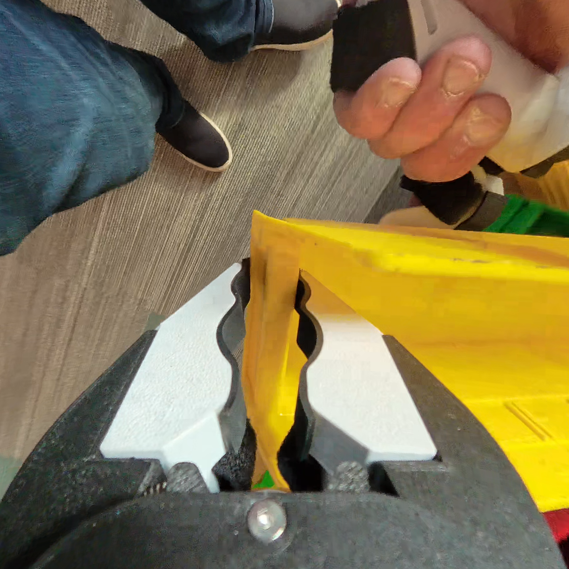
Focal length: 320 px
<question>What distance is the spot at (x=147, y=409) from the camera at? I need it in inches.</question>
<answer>2.7 in</answer>
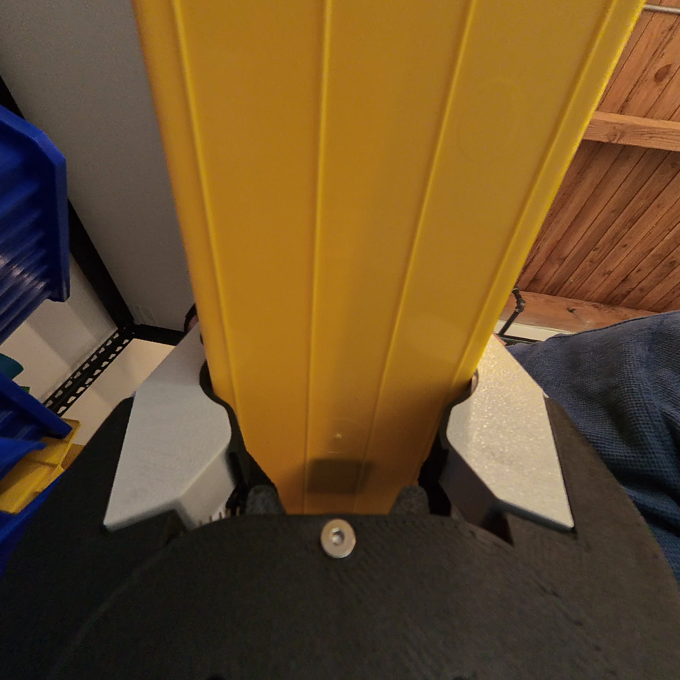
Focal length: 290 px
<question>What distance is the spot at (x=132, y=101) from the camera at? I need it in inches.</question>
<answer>19.9 in</answer>
